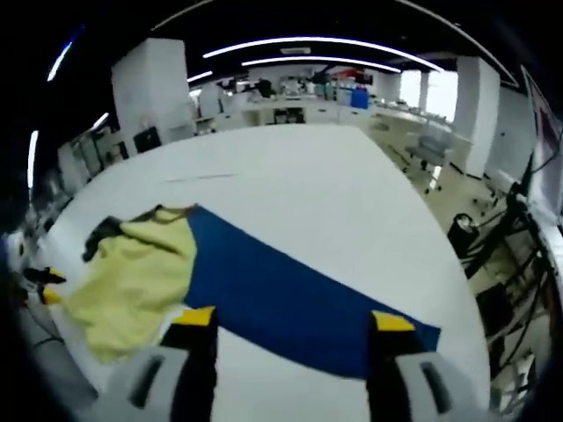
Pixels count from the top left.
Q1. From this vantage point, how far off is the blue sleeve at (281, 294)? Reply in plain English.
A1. The blue sleeve at (281, 294) sits about 20.5 cm away.

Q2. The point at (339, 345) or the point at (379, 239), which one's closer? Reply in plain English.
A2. The point at (339, 345) is closest.

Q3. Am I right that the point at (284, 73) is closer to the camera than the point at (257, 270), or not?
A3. No.

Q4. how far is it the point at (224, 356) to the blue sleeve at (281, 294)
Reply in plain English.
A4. It's about 9.9 cm.

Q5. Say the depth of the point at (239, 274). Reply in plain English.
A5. 22.9 cm or so.

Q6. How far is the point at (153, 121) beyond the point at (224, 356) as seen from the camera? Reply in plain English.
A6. That's about 165.5 cm.

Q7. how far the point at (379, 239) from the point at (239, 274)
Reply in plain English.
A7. About 20.6 cm apart.

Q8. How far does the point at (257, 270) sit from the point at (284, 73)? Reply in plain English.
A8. They're about 622.8 cm apart.

